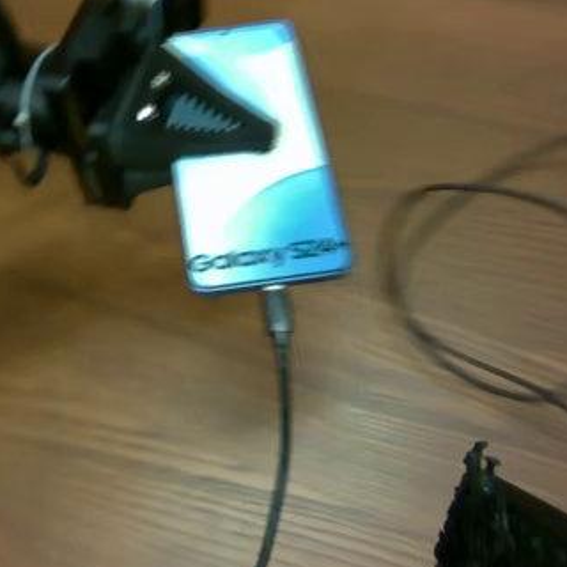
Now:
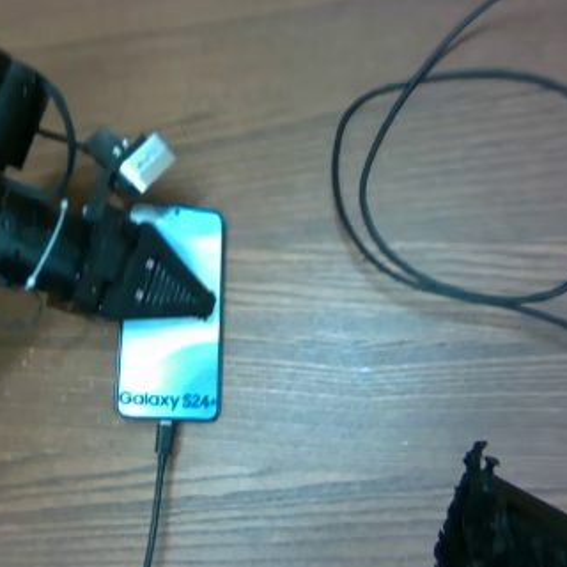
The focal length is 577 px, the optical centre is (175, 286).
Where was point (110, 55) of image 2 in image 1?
hidden
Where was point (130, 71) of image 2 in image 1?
hidden
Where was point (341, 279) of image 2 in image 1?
[361, 330]
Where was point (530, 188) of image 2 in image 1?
[547, 306]
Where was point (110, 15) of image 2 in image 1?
hidden
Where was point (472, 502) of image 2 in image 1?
on the gripper
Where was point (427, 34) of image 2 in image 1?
[498, 154]
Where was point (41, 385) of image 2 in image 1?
[78, 335]
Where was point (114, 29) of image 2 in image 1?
hidden
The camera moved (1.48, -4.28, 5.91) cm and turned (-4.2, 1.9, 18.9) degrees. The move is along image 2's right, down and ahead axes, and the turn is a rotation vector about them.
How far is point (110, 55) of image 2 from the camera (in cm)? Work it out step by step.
Match in image 1: hidden, so can't triangulate
Estimated depth ≈ 52.6 cm
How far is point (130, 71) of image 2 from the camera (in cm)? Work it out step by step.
Match in image 1: hidden, so can't triangulate
Estimated depth ≈ 51.5 cm
